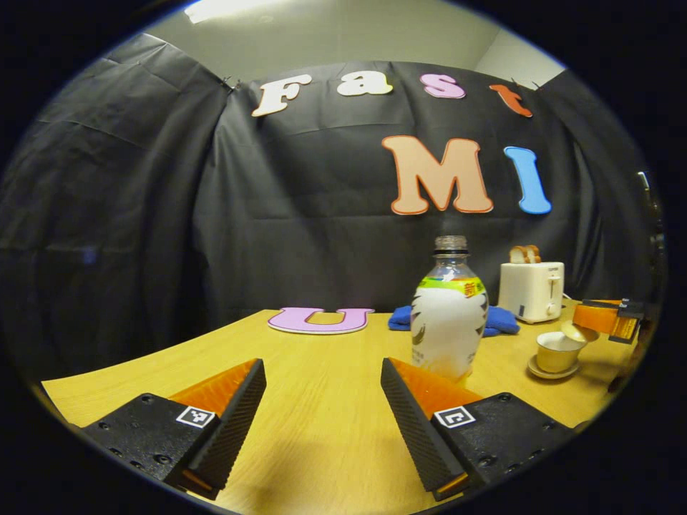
closer to camera: the point at <159, 281> or the point at <362, 114>?
A) the point at <362, 114> B) the point at <159, 281>
B) the point at <159, 281>
How much distance separates the camera from the point at <367, 377>?
A) 0.300 m B) 2.083 m C) 1.092 m D) 0.573 m
A) 0.300 m
How far does the point at <411, 280> lie from the point of view of this shot?
A) 0.769 m B) 3.348 m C) 0.369 m D) 1.605 m
A) 0.769 m
